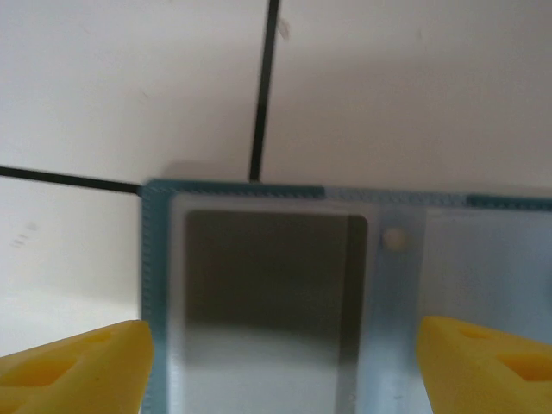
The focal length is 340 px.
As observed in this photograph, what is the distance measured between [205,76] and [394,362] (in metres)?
0.11

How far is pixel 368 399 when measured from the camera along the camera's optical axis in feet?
0.34

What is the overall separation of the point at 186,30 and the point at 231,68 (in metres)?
0.02

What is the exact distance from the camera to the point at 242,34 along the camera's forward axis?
0.11 metres

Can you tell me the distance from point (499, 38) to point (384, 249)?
7.0cm

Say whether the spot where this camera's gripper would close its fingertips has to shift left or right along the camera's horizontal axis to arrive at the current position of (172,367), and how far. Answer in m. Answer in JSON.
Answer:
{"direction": "left", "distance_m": 0.036}

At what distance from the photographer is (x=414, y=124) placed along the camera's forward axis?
104mm

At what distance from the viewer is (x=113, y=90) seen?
113 mm

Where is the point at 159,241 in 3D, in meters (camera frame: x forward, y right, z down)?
(0.108, -0.037, 0.010)

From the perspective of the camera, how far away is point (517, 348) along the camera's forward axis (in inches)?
2.78

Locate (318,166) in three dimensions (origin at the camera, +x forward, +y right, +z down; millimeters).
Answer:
(108, 14, -14)

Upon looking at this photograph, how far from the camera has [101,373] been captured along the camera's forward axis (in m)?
0.07

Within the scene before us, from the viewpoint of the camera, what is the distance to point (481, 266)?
9.7cm

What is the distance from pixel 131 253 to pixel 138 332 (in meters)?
0.04

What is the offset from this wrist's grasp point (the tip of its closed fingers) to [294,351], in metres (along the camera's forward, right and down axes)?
(0.011, 0.004, 0.009)

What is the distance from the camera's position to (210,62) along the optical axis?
109mm

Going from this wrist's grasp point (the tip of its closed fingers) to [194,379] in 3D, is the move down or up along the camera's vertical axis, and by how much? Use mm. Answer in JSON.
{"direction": "down", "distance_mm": 21}

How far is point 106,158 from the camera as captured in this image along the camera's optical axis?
0.381 feet

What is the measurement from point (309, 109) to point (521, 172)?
0.219 ft

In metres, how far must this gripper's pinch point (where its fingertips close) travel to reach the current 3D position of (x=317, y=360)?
0.02

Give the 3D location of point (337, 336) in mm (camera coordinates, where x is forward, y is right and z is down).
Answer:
(103, 19, 38)

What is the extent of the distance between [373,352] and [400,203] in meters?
0.05
